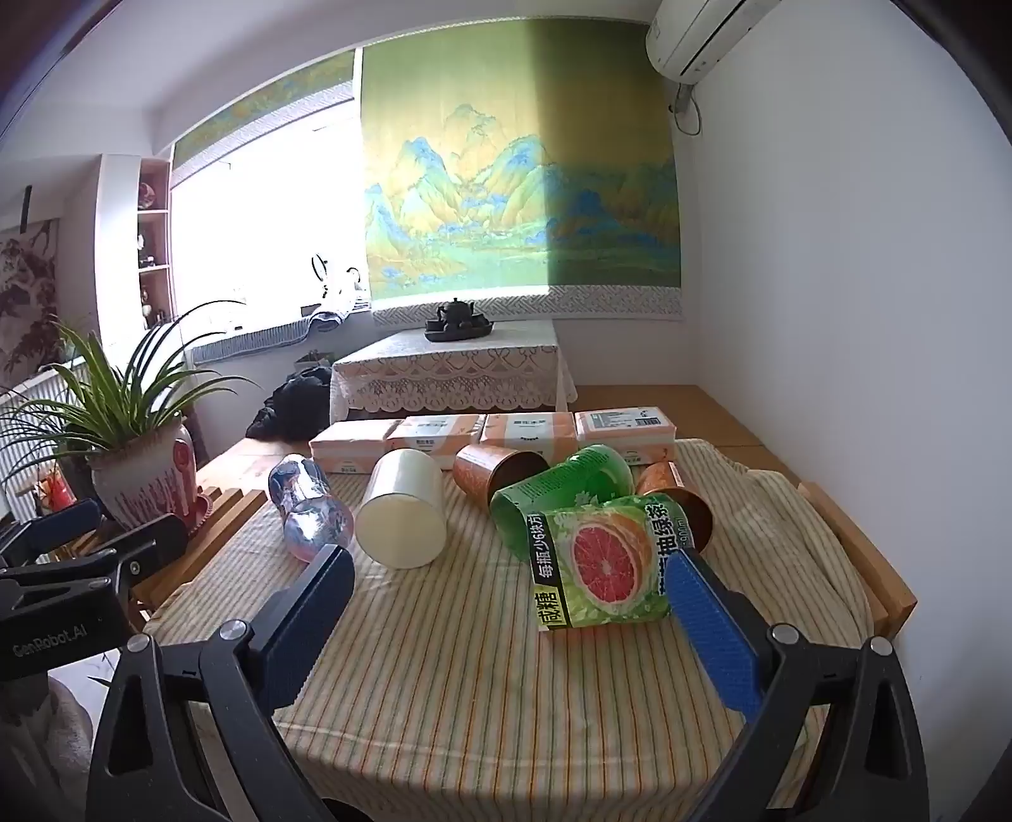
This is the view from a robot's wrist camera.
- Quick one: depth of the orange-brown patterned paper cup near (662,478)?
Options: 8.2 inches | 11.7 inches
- 11.7 inches
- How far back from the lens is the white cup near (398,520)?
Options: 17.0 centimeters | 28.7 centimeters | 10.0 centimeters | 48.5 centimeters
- 28.7 centimeters
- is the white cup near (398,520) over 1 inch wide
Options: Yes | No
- Yes
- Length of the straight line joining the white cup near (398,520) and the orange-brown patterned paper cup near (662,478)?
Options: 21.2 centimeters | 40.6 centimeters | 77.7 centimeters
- 21.2 centimeters
